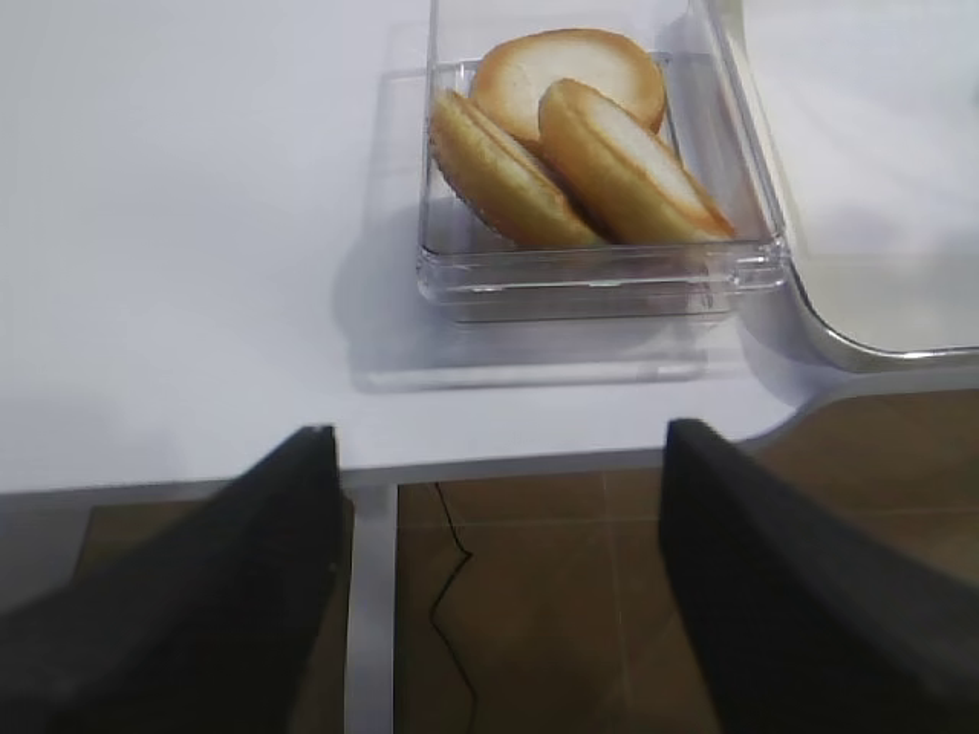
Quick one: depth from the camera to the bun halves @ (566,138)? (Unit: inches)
~11.3 inches
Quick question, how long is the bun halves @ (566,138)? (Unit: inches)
~3.2 inches
